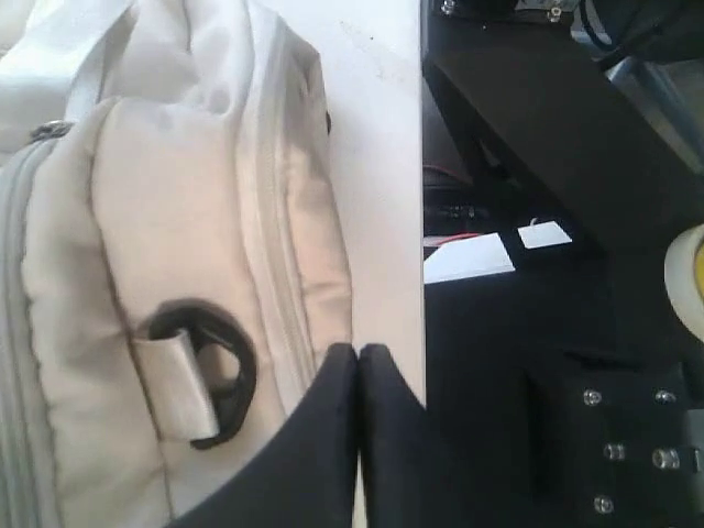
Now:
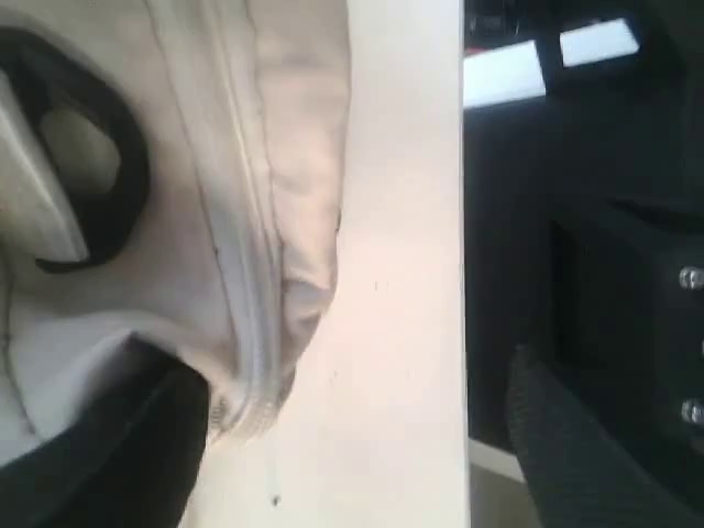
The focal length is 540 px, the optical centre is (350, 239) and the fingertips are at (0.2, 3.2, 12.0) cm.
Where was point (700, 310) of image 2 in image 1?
[604, 422]
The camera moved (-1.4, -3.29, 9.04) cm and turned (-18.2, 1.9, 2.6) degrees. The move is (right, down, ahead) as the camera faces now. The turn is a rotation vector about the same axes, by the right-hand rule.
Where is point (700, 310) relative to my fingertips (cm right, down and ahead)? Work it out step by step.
Same point in image 1: (604, 422)
Lens distortion: small
Corrected for the turn = (604, 422) rotated by (18.2, -1.9, -2.6) degrees = (574, 232)
Disparity in x = 574 - 700 = -126 px
Pixels from centre = 574 - 350 = 224 px
Depth = (focal length · move right - pixels from centre · move ahead) / disparity = (540 · (-1.4) - 224 · 9.04) / (-126) = (-756 - 2024.96) / (-126) = -2780.96 / (-126) = 22.1 cm
Right of the camera ≈ 14.1 cm
Down from the camera ≈ 2.9 cm
Offset = (right, down, depth) - fingertips = (14.1, 2.9, 22.1) - (0.2, 3.2, 12.0) = (13.9, -0.3, 10.1) cm
Would the fingertips close on that exact spot? no
